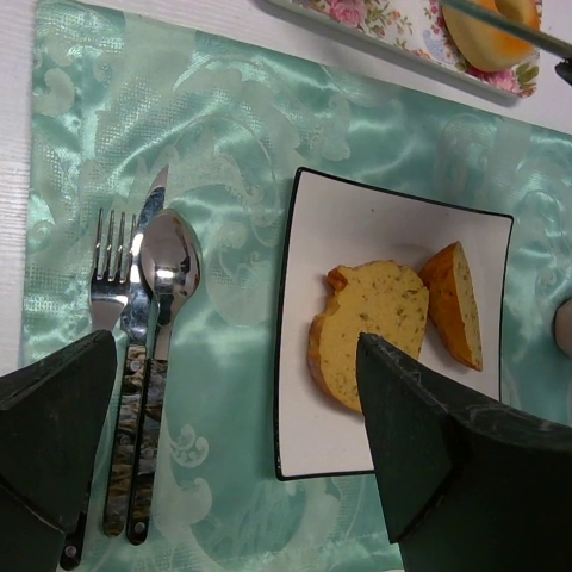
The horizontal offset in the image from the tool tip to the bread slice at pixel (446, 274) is 149 mm to the right.
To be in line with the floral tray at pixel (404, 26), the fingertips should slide 133 mm to the right.
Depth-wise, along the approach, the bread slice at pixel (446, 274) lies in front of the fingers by 146 mm.
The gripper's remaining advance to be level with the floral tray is 342 mm.
